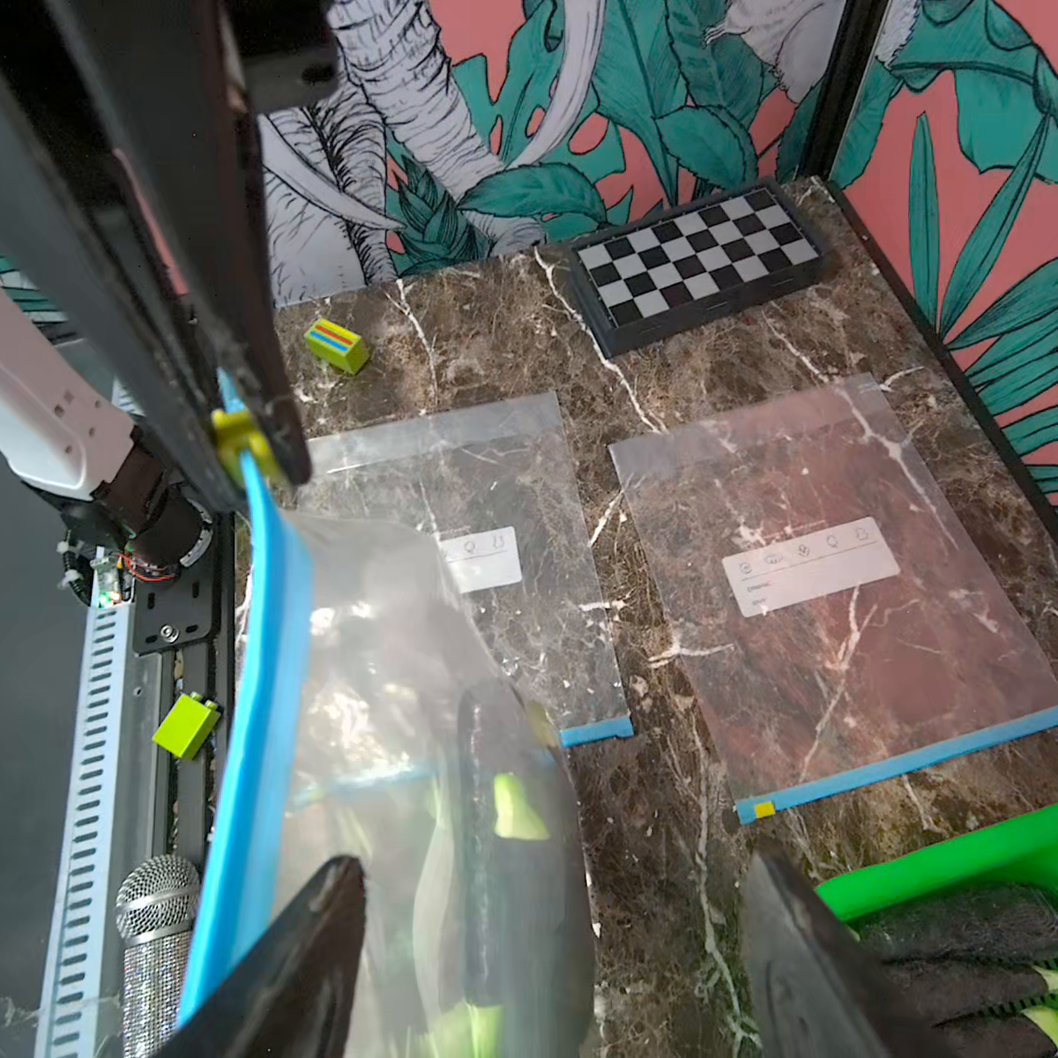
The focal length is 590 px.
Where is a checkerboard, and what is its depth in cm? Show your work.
Position in the image: (699, 262)
Edges: (581, 304), (805, 222)
Apparent size = sqrt((805 - 581)**2 + (304 - 222)**2) = 239 px
Real size ~ 25.0 cm
Depth = focal length * real size / apparent size = 590 * 25.0 / 239 = 61.7 cm
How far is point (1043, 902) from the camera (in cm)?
36.5
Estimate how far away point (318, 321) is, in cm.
62.6
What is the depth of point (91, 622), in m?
0.531
